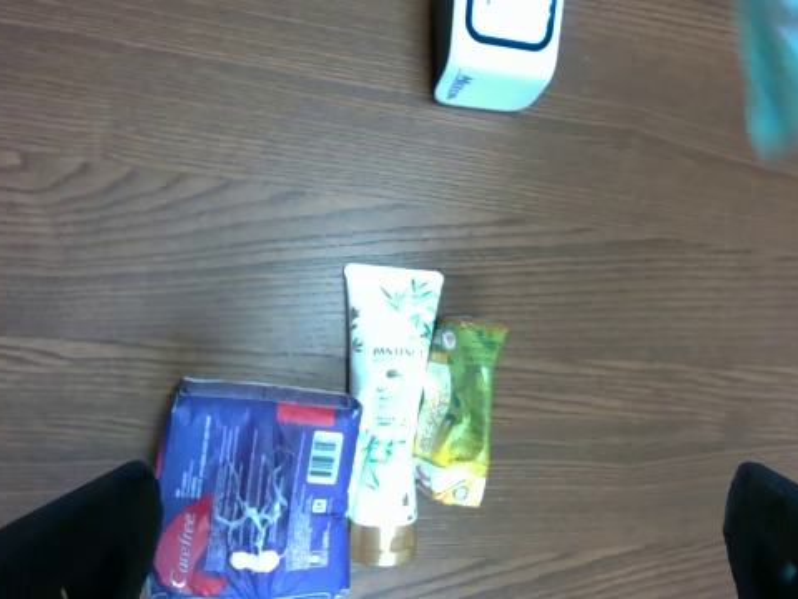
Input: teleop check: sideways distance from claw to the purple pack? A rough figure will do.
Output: Left by 0.11 m
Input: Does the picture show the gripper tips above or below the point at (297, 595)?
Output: Above
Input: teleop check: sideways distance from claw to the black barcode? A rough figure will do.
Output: Left by 0.07 m
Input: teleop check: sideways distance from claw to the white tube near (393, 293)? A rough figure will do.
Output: Left by 0.03 m
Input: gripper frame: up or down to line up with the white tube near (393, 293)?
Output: Down
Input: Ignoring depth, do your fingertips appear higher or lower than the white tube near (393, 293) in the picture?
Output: Lower
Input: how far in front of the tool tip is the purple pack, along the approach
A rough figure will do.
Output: 0.19 m
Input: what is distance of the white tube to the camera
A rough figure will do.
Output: 0.41 m
